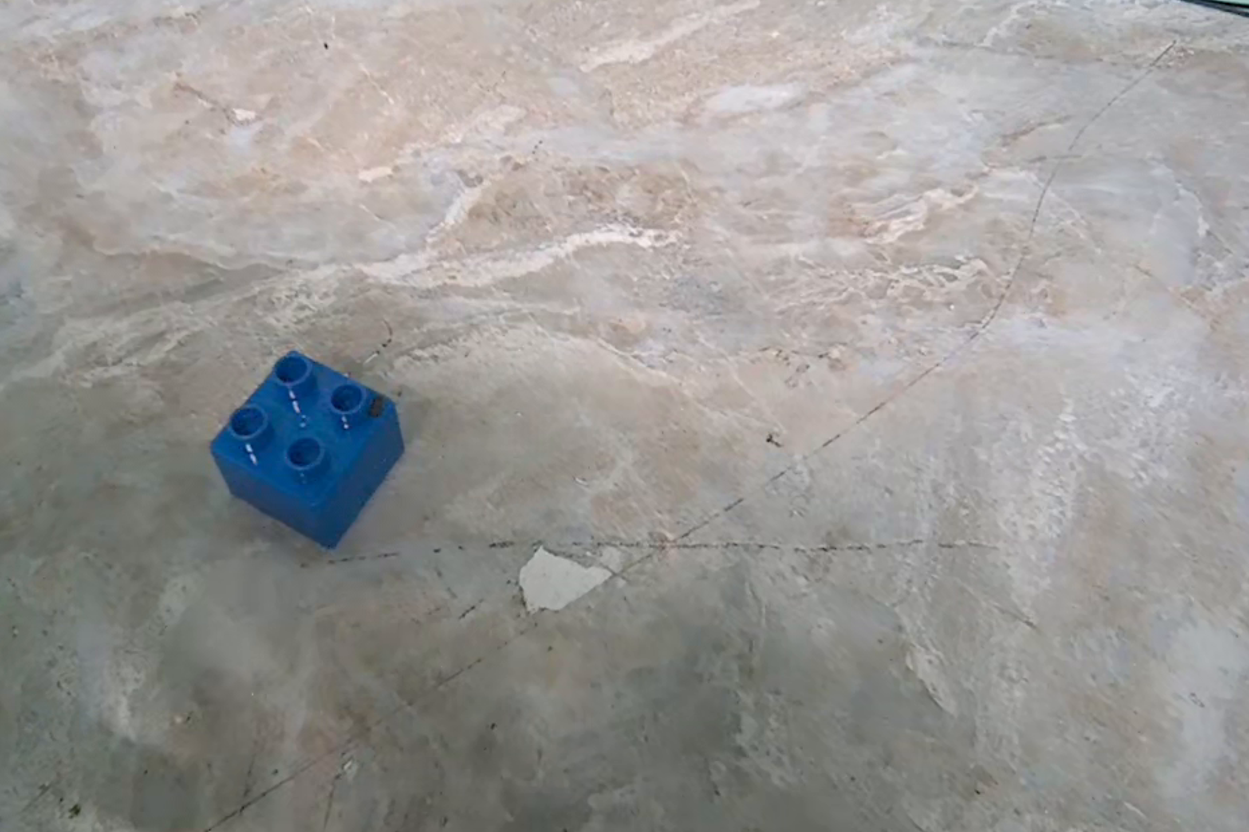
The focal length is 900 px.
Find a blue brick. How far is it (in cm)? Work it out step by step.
Location: (307, 445)
Edge pixels: (261, 510), (353, 381)
Apparent span = sqrt((353 - 261)**2 + (510 - 381)**2) = 158 px
True span ~ 3.6 cm
Distance = focal length * true span / apparent span = 900 * 3.6 / 158 = 20.5 cm
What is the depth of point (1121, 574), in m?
0.219
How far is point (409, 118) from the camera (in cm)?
30.8
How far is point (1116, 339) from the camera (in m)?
0.260
